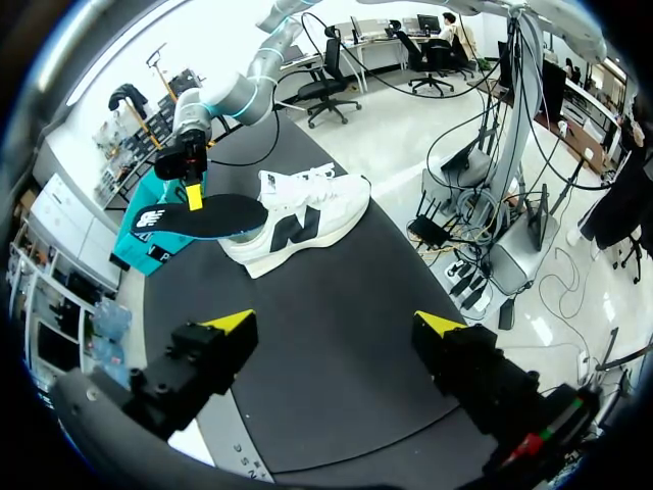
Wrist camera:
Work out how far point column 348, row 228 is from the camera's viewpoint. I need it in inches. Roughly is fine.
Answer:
About 15 in.
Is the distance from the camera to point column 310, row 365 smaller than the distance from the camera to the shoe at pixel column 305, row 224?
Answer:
yes
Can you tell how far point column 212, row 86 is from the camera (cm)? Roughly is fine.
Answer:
Maybe 31 cm.
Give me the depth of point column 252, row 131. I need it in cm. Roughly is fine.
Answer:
Looks like 81 cm.
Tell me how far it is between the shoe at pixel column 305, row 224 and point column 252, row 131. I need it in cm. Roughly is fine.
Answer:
It comes to 70 cm.
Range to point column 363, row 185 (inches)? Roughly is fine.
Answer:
Maybe 15 in.
